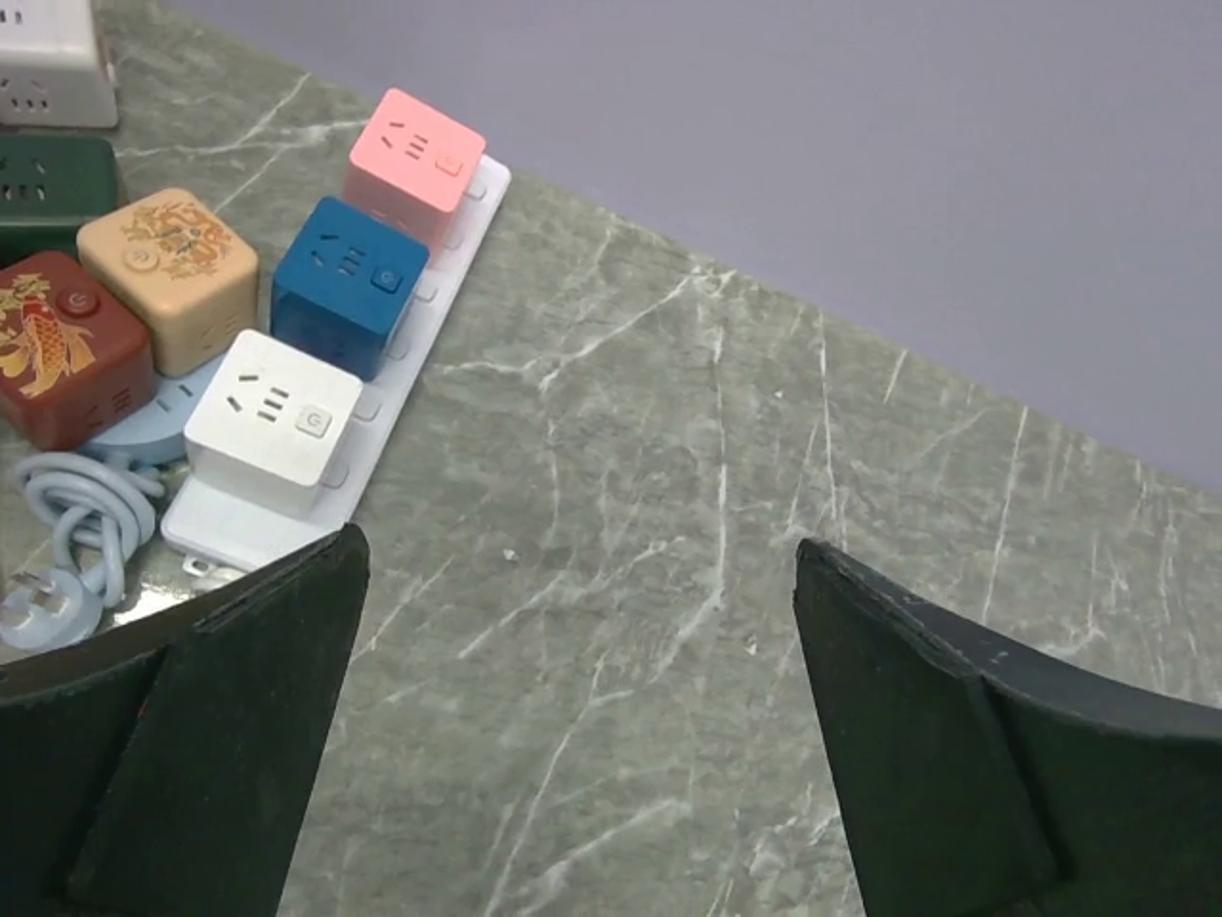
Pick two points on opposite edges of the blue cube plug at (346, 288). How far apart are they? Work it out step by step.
Real span ≈ 6.1 cm
Edge pixels: (283, 258), (404, 316)
Span in the image = √((404 - 283)² + (316 - 258)²) = 134 px
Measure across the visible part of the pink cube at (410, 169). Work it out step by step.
Real span ≈ 6.0 cm
Edge pixels: (357, 139), (460, 197)
Span in the image = √((460 - 357)² + (197 - 139)²) = 118 px
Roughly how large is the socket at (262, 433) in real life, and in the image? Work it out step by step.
Real span ≈ 7.4 cm
Edge pixels: (236, 494), (299, 352)
Span in the image = √((299 - 236)² + (494 - 352)²) = 155 px
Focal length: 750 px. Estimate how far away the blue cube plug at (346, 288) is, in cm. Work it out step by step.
Distance from the camera = focal length × real span / span in the image = 750 × 6.1 / 134 = 34.1 cm
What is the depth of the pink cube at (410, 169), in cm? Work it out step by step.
Distance from the camera = focal length × real span / span in the image = 750 × 6.0 / 118 = 38.1 cm
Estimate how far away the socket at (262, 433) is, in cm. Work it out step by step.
Distance from the camera = focal length × real span / span in the image = 750 × 7.4 / 155 = 35.8 cm
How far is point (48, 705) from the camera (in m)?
0.066
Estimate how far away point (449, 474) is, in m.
0.449
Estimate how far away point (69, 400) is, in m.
0.302
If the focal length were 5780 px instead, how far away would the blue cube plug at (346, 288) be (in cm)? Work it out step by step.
Distance from the camera = focal length × real span / span in the image = 5780 × 6.1 / 134 = 263.1 cm
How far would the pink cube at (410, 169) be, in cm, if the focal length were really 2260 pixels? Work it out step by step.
Distance from the camera = focal length × real span / span in the image = 2260 × 6.0 / 118 = 114.9 cm
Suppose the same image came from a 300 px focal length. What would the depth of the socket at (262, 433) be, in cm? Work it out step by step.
Distance from the camera = focal length × real span / span in the image = 300 × 7.4 / 155 = 14.3 cm
